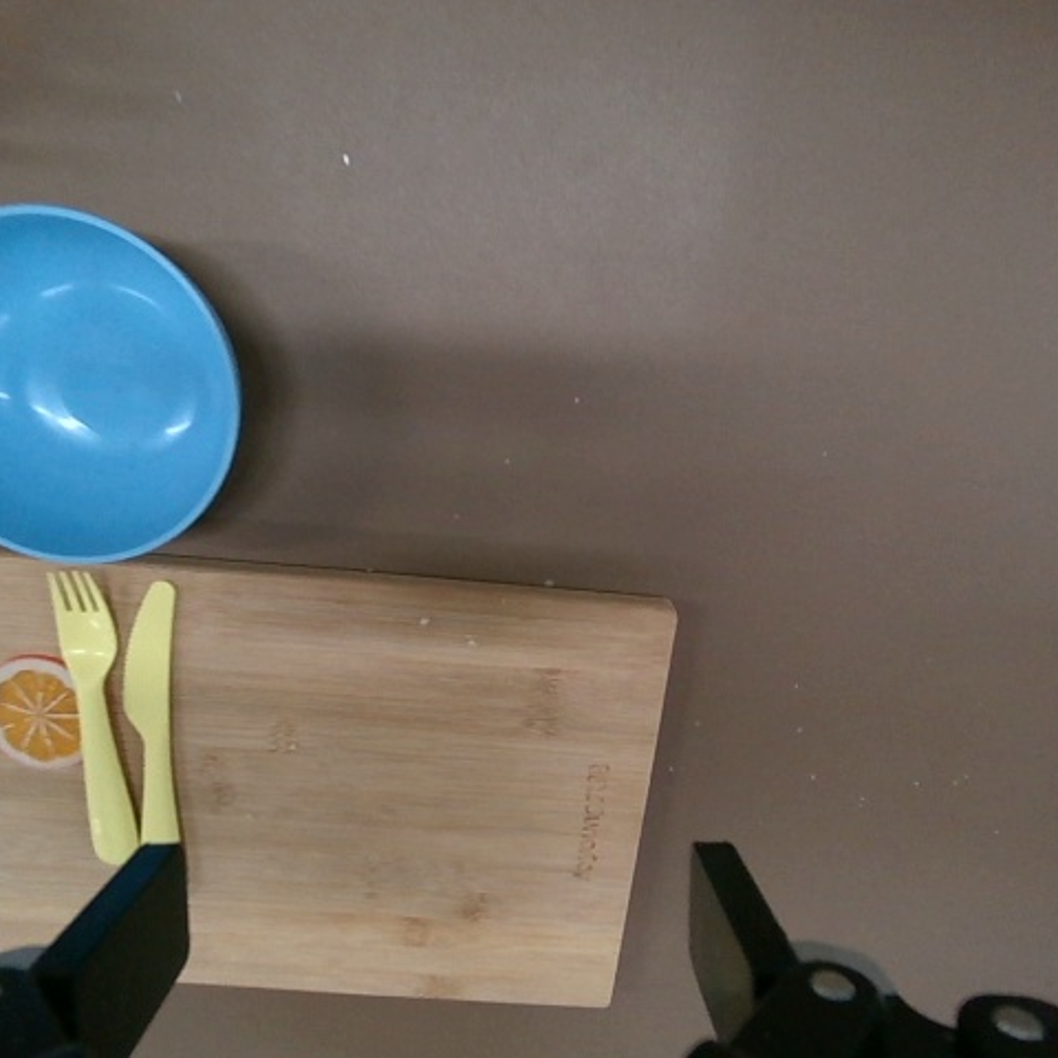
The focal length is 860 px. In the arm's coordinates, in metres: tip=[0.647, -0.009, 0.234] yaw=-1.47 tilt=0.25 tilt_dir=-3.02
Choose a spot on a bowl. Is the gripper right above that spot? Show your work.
Bowl: pixel (58, 395)
Going straight down, the gripper lands at: (467, 500)
Gap right in the image ≈ -0.169 m
Gap up in the image ≈ 0.054 m
Image right, in the arm's axes = (cos(yaw), sin(yaw)) = (cos(-1.47), sin(-1.47)) = (0.101, -0.995)
Image up, in the arm's axes = (-sin(yaw), cos(yaw)) = (0.995, 0.101)
Move = gap right × image right + gap up × image up = -0.169 × (0.101, -0.995) + 0.054 × (0.995, 0.101) = (0.037, 0.174) m
Goal = tip + move = (0.647, -0.009) + (0.037, 0.174) = (0.684, 0.165) m
Length of the move = √(0.037² + 0.174²) = 0.178 m
Lined up (within 0.02 m)? 0.178 ≥ 0.02, so no
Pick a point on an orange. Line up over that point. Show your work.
Orange: pixel (29, 715)
Going straight down, the gripper lands at: (467, 500)
Gap right in the image ≈ -0.209 m
Gap up in the image ≈ -0.094 m
Image right, in the arm's axes = (cos(yaw), sin(yaw)) = (cos(-1.47), sin(-1.47)) = (0.101, -0.995)
Image up, in the arm's axes = (-sin(yaw), cos(yaw)) = (0.995, 0.101)
Move = gap right × image right + gap up × image up = -0.209 × (0.101, -0.995) + (-0.094) × (0.995, 0.101) = (-0.115, 0.198) m
Goal = tip + move = (0.647, -0.009) + (-0.115, 0.198) = (0.532, 0.189) m
Length of the move = √((-0.115)² + 0.198²) = 0.229 m
Lined up before the move (within 0.02 m)? 0.229 ≥ 0.02, so no
